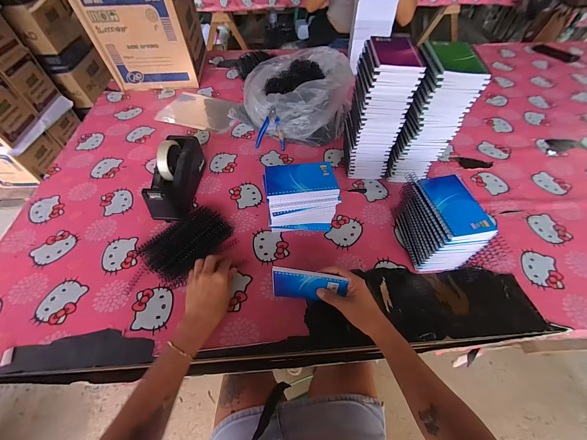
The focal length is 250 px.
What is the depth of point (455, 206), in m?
0.448
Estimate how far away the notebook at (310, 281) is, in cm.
45.8
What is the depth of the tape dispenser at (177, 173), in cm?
59.2
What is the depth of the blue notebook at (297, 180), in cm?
48.0
